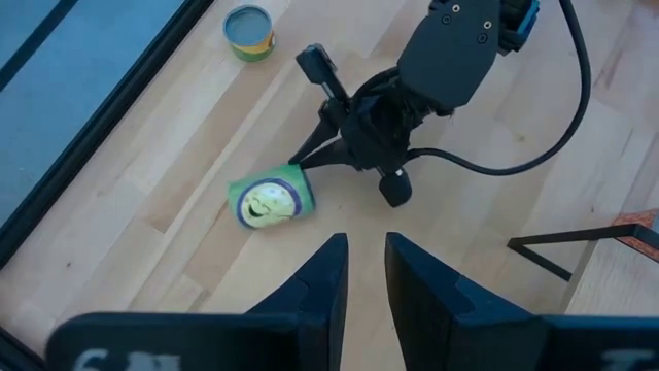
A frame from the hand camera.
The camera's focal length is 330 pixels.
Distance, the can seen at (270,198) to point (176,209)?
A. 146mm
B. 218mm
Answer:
A
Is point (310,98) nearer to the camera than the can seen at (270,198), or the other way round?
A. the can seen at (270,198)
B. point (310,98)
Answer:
A
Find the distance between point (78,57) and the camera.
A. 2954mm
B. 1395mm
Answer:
B
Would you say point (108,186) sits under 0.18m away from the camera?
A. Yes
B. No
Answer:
B
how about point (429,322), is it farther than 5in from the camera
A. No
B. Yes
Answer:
A
